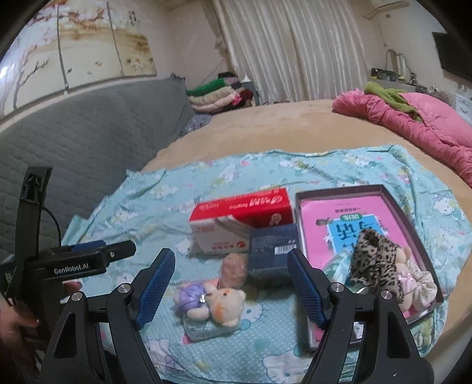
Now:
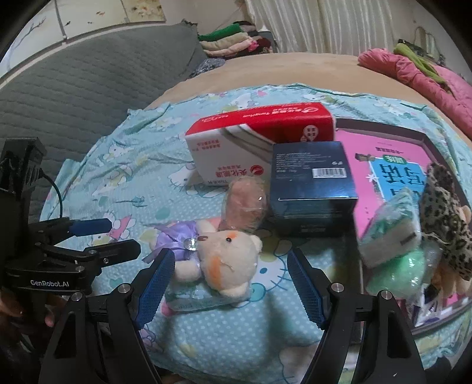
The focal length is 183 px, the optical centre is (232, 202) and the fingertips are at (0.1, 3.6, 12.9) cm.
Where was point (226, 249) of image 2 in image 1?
[224, 299]
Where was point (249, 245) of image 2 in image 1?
[237, 296]
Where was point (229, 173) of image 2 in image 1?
[221, 247]
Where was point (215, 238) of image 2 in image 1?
[217, 294]
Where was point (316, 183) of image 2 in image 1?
[276, 258]
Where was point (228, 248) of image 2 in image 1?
[225, 299]
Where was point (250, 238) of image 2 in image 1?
[238, 292]
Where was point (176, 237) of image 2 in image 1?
[191, 294]
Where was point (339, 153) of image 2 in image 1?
[293, 233]
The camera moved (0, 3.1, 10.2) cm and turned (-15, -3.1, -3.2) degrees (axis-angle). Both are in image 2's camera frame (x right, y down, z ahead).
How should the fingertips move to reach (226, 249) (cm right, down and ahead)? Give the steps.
In image 1: (224, 299)
Lens distortion: too large to triangulate
Depth ≈ 13.2 cm
Right of the camera = (x - centre x) · depth / focal length = (226 - 232) · 13.2 / 183 = -0.4 cm
Down from the camera = (y - centre y) · depth / focal length = (249 - 202) · 13.2 / 183 = 3.4 cm
From the fingertips = (right, down, depth) - fingertips = (-0.4, 3.4, 13.2) - (0.1, 3.6, 12.9) = (-0.5, -0.2, 0.3) cm
Would closing now pinch that exact spot? yes
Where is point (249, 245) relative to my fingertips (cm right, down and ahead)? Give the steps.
In image 1: (237, 296)
Lens distortion: small
Corrected for the turn = (237, 296) rotated by (15, 3.1, 3.2) degrees = (243, 242)
Shift in x = 243 - 249 = -6 px, too small to triangulate
Depth ≈ 14.2 cm
Right of the camera = (x - centre x) · depth / focal length = (249 - 232) · 14.2 / 183 = 1.3 cm
Down from the camera = (y - centre y) · depth / focal length = (245 - 202) · 14.2 / 183 = 3.3 cm
From the fingertips = (right, down, depth) - fingertips = (1.3, 3.3, 14.2) - (0.1, 3.6, 12.9) = (1.2, -0.3, 1.3) cm
Would closing now pinch that exact spot? maybe
